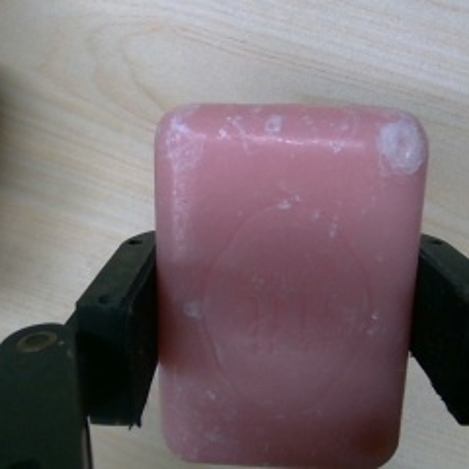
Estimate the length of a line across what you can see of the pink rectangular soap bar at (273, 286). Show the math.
Actual size ≈ 5.0 cm
Edges: (159, 286), (413, 286)
Size in the image = 413 − 159 = 254 px
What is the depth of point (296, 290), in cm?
8.0
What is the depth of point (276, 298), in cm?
8.0
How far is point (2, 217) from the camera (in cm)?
17.2
